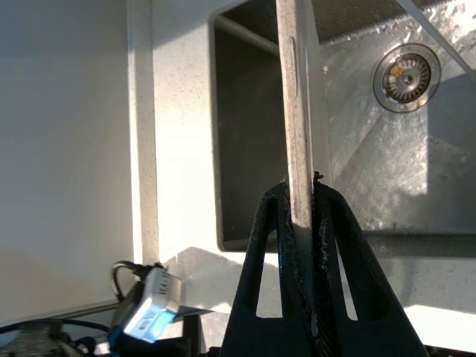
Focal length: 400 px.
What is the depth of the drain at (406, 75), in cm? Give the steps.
True size ~ 11.4 cm
Opposite edges: (406, 44), (406, 111)
Apparent size = 111 - 44 = 67 px
Distance from the camera = focal length * true size / apparent size = 400 * 11.4 / 67 = 68.1 cm
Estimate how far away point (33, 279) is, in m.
0.633
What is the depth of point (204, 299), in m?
0.695
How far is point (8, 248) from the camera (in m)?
0.610
